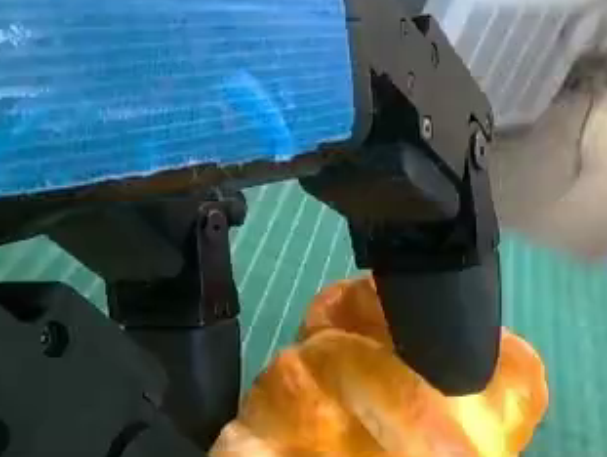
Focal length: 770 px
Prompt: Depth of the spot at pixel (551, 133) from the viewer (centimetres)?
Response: In this image, the depth of the spot at pixel (551, 133) is roughly 209.4 centimetres.

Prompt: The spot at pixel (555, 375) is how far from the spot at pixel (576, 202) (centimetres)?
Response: From the spot at pixel (576, 202) to the spot at pixel (555, 375) it is 162.0 centimetres.

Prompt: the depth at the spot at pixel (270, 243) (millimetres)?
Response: The spot at pixel (270, 243) has a depth from the camera of 329 millimetres.

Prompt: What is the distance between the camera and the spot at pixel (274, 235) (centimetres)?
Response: In camera coordinates, the spot at pixel (274, 235) has a depth of 33.3 centimetres.

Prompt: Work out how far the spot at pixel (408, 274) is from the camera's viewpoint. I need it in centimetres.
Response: Seen from the camera, the spot at pixel (408, 274) lies at a depth of 13.5 centimetres.

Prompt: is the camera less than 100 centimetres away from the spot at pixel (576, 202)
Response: Nope.

